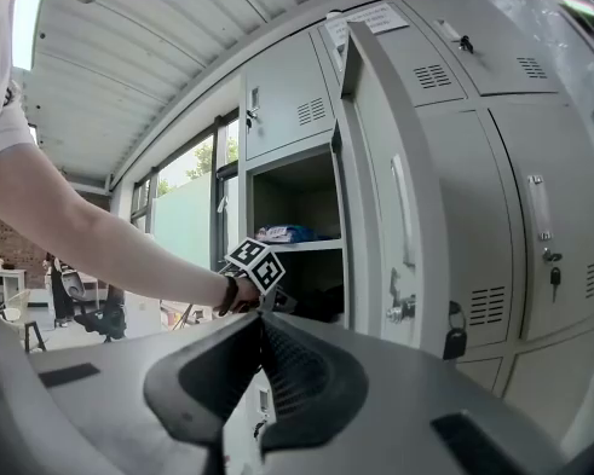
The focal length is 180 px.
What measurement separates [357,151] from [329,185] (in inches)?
19.96

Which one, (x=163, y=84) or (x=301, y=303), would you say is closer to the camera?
(x=301, y=303)

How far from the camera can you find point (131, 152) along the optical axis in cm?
192.2

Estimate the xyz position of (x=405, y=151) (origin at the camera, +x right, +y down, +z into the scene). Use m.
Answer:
(0.072, -0.053, 0.105)

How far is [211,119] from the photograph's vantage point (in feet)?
5.11

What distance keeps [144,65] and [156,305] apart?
2213 millimetres

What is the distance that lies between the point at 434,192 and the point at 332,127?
33.8cm

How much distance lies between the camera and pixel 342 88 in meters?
0.21

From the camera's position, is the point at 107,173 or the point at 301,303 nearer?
the point at 301,303

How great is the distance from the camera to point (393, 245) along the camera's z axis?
174mm

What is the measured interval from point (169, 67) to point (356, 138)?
2063 mm

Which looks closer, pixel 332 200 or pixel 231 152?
pixel 332 200

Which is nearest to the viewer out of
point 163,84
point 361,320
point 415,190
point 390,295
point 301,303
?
point 415,190

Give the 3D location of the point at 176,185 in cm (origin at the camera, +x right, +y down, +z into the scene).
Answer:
(-153.4, -65.2, 194.7)

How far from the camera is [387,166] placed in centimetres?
16.6

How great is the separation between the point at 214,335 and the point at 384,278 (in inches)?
7.36

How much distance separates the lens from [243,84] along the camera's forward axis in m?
0.49

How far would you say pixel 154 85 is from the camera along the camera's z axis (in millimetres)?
1133

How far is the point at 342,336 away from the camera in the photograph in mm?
84

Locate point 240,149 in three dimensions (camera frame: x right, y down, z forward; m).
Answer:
(-0.163, -0.262, 0.483)

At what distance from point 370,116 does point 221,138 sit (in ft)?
5.89

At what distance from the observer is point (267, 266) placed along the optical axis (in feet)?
1.04

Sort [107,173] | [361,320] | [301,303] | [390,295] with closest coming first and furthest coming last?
[390,295]
[361,320]
[301,303]
[107,173]
